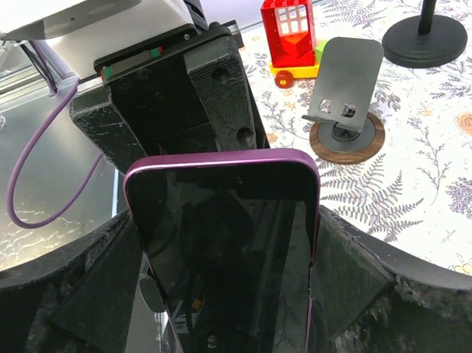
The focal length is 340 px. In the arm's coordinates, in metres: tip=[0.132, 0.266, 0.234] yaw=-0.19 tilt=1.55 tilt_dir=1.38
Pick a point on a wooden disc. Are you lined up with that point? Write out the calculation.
Wooden disc: pixel (337, 158)
Spot straight below the gripper: (228, 211)
Error right in the picture: about 0.073 m
Error up in the picture: about 0.195 m
Picture right, in the arm's axes = (cos(yaw), sin(yaw)) = (cos(-0.19), sin(-0.19)) = (0.982, -0.189)
Picture up, in the arm's axes = (-sin(yaw), cos(yaw)) = (0.189, 0.982)
Move = error right * picture right + error up * picture up = 0.073 * (0.982, -0.189) + 0.195 * (0.189, 0.982) = (0.109, 0.178) m
New position = tip + move = (0.132, 0.266) + (0.109, 0.178) = (0.241, 0.444) m
Length of the move = sqrt(0.109^2 + 0.178^2) = 0.209 m
Lined up (within 0.02 m)? 0.209 >= 0.02, so no
